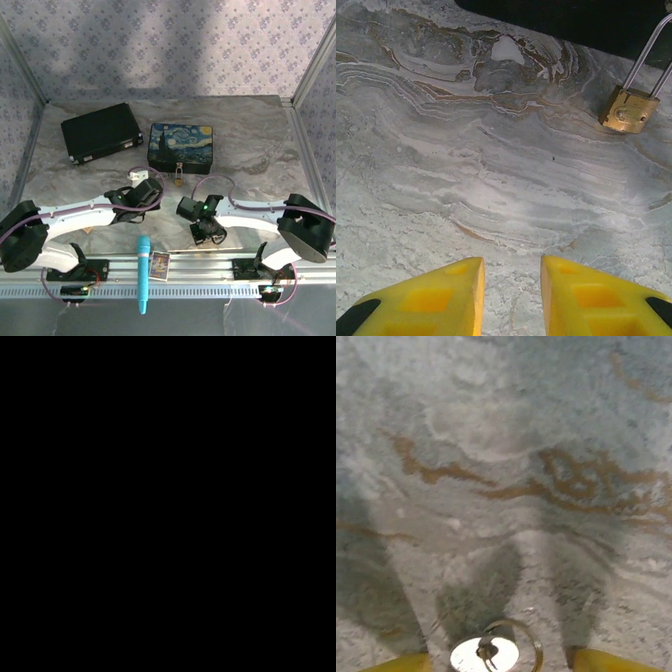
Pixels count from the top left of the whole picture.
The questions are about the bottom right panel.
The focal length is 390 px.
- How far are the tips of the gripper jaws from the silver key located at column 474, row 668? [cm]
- 0.7 centimeters.
